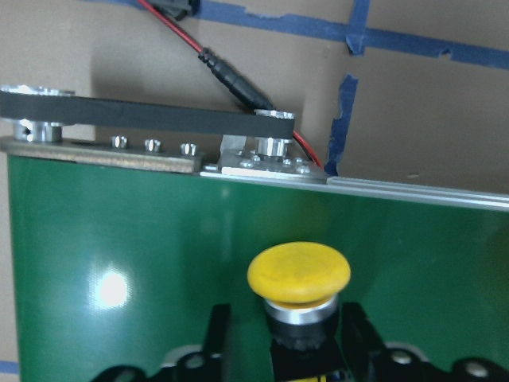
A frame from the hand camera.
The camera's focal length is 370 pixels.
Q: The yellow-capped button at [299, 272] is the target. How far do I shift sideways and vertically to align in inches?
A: right: 0.1; up: 1.2
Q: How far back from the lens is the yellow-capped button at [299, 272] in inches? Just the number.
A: 5.3
